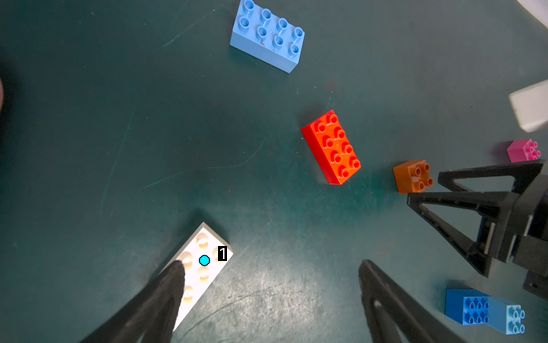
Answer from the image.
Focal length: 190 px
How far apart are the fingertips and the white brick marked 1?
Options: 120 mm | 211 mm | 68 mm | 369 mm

68 mm

